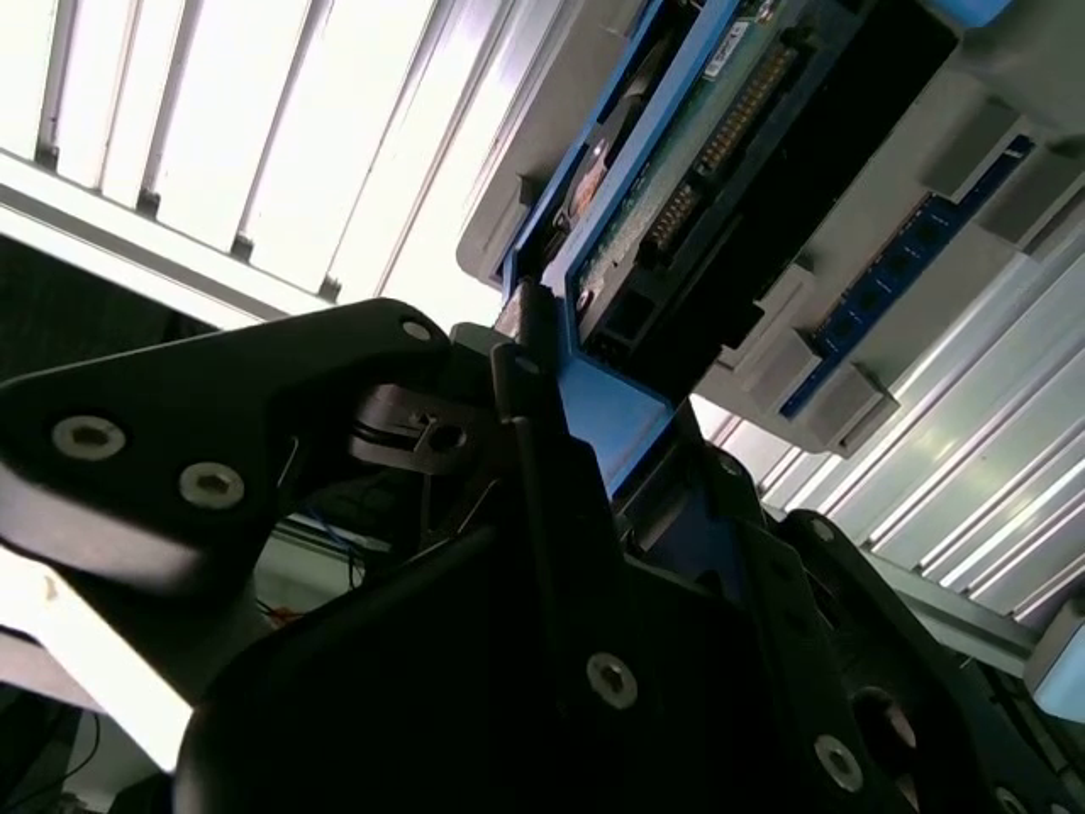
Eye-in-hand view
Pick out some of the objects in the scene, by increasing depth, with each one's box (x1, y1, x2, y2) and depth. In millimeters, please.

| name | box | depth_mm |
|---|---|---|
| green circuit board | [580, 2, 788, 295] | 122 |
| blue circuit board strip | [780, 136, 1034, 419] | 257 |

